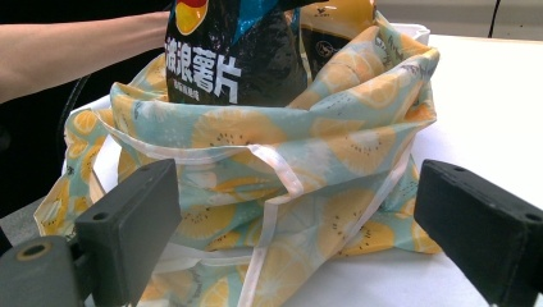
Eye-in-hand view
the spot at column 177, row 137 distance to camera (metres) = 0.136
the spot at column 204, row 152 z distance from camera (metres) = 0.130
lens-to-spot at column 290, row 228 distance (metres) = 0.150
the spot at column 229, row 68 to the spot at column 300, row 62 straight line (metres) = 0.040
distance between the spot at column 354, row 68 and the spot at column 204, row 152 (metres) = 0.103
estimated 3D distance, the spot at column 290, row 228 to the spot at column 177, row 137 (metres) = 0.075
the spot at column 300, row 62 distance from lens (metres) = 0.150
